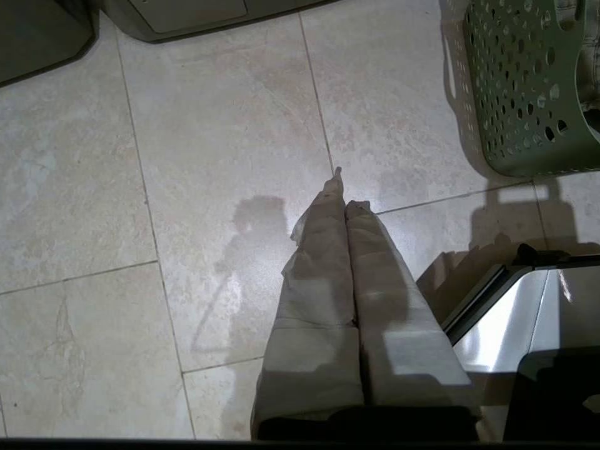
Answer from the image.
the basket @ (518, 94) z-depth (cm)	48
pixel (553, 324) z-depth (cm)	42
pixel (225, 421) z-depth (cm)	67
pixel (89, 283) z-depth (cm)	69
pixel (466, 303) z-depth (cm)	45
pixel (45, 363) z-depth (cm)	69
